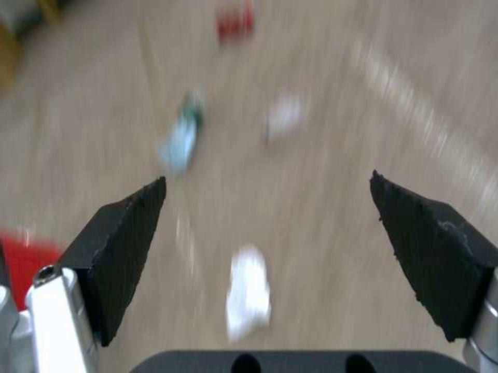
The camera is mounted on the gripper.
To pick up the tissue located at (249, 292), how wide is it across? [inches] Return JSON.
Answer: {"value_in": 3.3}
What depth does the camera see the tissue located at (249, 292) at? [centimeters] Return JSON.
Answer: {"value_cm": 47.3}
